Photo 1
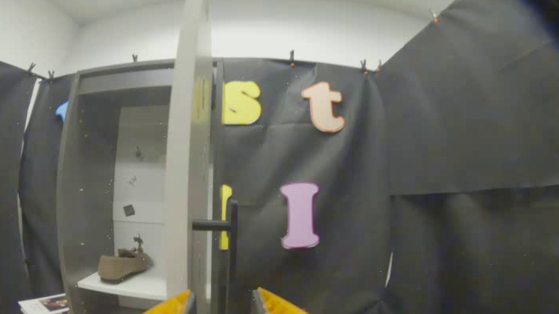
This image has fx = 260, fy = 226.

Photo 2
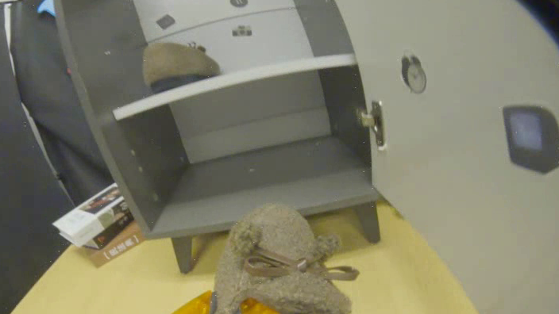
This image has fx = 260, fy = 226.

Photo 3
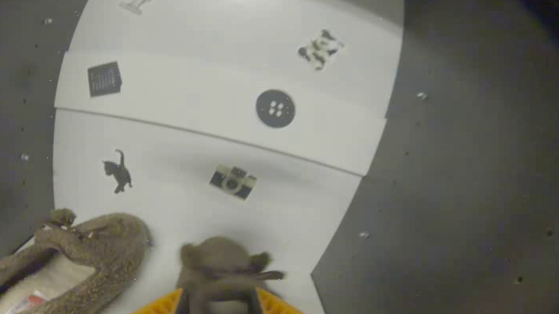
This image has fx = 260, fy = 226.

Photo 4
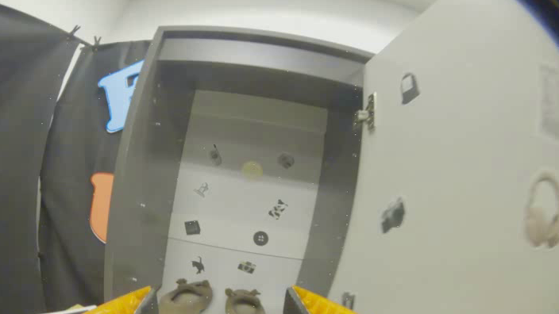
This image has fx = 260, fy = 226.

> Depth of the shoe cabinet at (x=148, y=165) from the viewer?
About 403 mm.
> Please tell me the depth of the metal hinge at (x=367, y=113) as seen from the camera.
About 377 mm.
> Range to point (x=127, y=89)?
About 882 mm.
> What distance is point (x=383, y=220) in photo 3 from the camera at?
About 228 mm.
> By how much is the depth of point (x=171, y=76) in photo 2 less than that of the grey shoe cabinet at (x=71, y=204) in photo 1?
130 mm.
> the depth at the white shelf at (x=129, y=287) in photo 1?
About 470 mm.
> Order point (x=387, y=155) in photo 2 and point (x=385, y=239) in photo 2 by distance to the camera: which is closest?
Point (x=387, y=155) in photo 2.
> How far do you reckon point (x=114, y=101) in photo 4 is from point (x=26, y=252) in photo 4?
About 835 mm.
